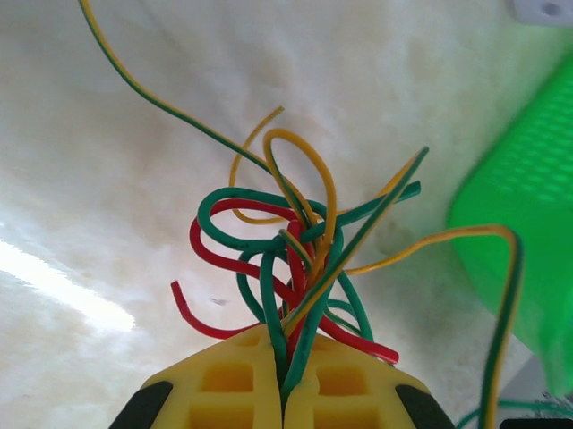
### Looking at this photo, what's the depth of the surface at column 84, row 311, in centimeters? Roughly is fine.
14cm

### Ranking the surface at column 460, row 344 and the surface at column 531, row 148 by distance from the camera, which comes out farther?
the surface at column 460, row 344

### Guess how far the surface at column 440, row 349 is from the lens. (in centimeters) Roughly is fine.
37cm

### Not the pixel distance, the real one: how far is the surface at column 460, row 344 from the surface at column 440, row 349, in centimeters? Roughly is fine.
5cm

